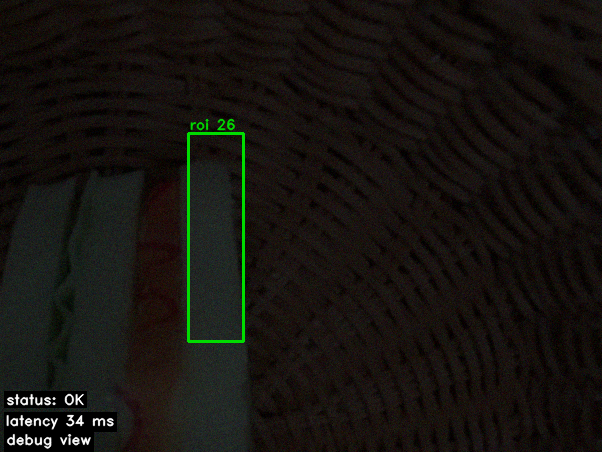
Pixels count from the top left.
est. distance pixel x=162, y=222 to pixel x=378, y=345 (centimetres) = 7.3
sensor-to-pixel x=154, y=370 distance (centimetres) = 13.7
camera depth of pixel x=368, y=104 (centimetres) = 18.9
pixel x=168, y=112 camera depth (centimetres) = 19.1
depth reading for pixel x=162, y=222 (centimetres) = 16.0
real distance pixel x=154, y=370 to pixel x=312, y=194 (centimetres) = 7.5
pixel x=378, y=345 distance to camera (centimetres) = 20.2
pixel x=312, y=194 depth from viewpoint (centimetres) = 19.6
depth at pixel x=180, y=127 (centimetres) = 19.2
